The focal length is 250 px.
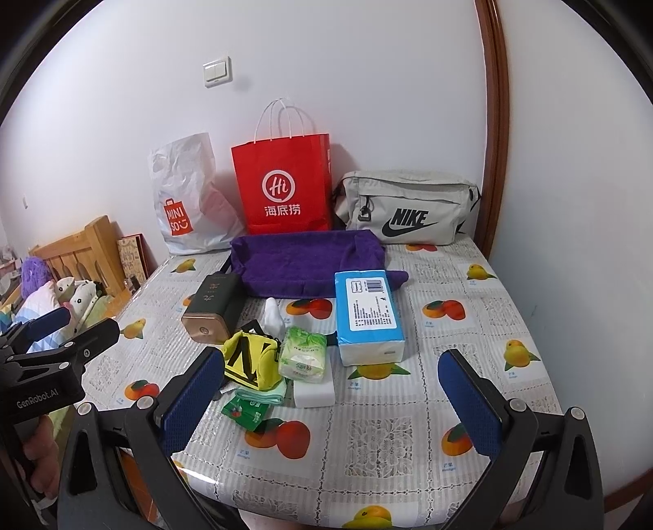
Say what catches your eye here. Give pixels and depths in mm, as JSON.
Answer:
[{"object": "mint cloth", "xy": [261, 396], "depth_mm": 290}, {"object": "white block", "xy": [314, 393], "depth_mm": 283}, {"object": "fruit-print tablecloth", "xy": [408, 424], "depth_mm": 264}, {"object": "grey NIKE pouch", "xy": [408, 207], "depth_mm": 575}, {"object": "green tissue pack", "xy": [304, 352], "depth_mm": 302}, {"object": "blue tissue brick", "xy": [367, 313], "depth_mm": 353}]

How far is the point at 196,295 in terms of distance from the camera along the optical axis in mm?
402

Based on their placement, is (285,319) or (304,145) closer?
(285,319)

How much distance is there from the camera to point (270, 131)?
613 millimetres

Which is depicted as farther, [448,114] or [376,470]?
[448,114]

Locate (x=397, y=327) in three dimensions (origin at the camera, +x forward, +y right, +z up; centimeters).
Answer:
(33.1, 9.0, -6.9)

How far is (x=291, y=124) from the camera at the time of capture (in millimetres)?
601

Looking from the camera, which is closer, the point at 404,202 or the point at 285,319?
the point at 285,319

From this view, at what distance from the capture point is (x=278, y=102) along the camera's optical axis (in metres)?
0.564

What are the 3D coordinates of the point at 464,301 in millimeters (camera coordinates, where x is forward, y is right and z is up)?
(439, 257, -46)

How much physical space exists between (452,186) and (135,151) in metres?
1.047

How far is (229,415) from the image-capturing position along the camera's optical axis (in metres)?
0.272

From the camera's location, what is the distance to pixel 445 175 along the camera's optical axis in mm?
598

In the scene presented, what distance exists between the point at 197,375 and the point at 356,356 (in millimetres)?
272

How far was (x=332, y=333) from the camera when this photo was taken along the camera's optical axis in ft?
1.321

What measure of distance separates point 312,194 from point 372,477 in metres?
0.579

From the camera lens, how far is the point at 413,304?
0.446 meters

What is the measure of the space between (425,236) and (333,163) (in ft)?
1.071
